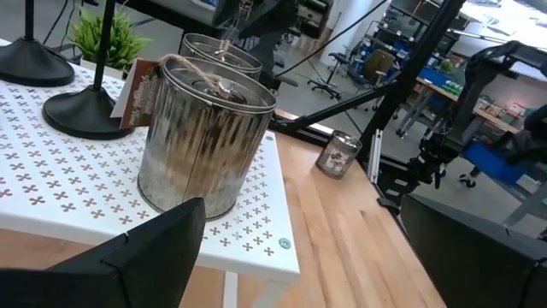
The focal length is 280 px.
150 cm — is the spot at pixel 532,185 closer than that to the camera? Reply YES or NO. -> NO
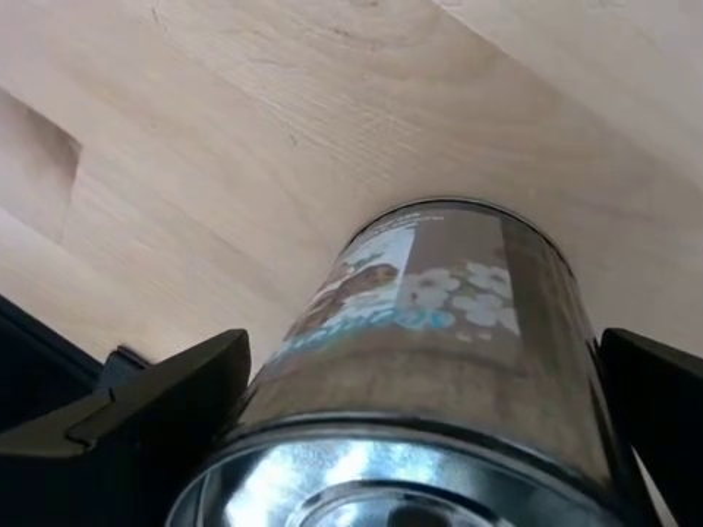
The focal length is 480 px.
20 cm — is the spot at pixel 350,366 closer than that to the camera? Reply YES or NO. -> YES
